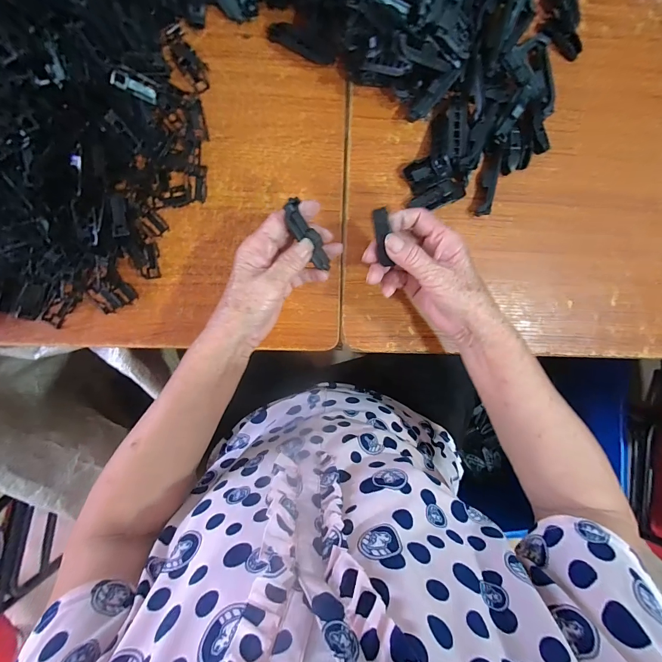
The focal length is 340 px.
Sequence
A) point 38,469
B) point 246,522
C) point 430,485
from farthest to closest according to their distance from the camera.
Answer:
point 38,469 > point 430,485 > point 246,522

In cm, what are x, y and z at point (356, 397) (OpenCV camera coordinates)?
(3.4, 9.0, 46.4)

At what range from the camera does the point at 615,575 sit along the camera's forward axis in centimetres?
23.4

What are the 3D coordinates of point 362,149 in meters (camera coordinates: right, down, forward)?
(0.036, -0.202, 0.383)

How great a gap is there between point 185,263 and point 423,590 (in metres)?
0.363

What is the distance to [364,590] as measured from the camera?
0.638 ft

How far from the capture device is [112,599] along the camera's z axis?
242mm

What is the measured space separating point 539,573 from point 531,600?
44mm

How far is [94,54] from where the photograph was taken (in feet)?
1.029

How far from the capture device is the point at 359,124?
382 mm

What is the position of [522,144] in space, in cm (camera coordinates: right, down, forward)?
(21.1, -20.6, 38.1)

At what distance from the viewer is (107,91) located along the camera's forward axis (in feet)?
1.072

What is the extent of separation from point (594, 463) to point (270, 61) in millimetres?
516

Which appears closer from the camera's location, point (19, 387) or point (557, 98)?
point (557, 98)

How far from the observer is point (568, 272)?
16.13 inches

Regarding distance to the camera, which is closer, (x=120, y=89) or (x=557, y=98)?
(x=120, y=89)

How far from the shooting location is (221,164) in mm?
376

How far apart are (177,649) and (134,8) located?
511 millimetres

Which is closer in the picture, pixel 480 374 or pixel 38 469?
pixel 480 374

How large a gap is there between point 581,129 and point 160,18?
0.470 meters

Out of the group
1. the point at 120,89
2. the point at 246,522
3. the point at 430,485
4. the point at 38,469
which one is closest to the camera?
the point at 246,522

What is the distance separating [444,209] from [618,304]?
0.244 metres

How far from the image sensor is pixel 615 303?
41.8cm
